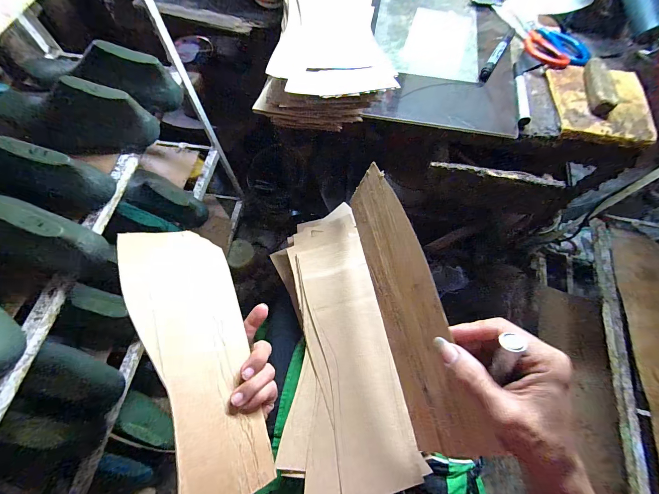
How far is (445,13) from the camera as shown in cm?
58.4

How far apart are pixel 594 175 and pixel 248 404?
0.676 meters

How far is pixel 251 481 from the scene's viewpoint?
303 mm

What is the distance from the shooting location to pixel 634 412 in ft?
1.775

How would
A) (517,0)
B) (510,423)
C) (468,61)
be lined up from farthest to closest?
(517,0), (468,61), (510,423)

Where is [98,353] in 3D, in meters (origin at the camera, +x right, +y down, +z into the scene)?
(-0.416, 0.192, 0.528)

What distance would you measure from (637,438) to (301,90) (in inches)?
31.65

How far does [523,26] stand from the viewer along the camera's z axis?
1.815 ft

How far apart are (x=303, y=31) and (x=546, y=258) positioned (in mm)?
922

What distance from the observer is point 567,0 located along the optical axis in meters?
0.564

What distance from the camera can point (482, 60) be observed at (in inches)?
20.77

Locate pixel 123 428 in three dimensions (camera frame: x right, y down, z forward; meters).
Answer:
(-0.430, 0.379, 0.611)

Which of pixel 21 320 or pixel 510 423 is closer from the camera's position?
pixel 510 423

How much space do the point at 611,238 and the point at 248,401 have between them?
876mm

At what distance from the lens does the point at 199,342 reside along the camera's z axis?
0.326 metres

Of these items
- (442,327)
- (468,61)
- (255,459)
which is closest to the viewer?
(442,327)

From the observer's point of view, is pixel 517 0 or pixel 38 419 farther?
pixel 517 0

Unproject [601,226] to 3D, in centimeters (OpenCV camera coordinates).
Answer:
(67.7, -5.1, 72.9)

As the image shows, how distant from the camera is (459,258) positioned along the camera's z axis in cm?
97.8

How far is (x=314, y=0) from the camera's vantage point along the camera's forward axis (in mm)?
478

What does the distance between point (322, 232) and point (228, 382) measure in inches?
9.16

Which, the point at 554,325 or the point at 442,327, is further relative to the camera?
the point at 554,325

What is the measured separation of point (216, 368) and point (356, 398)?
175 mm
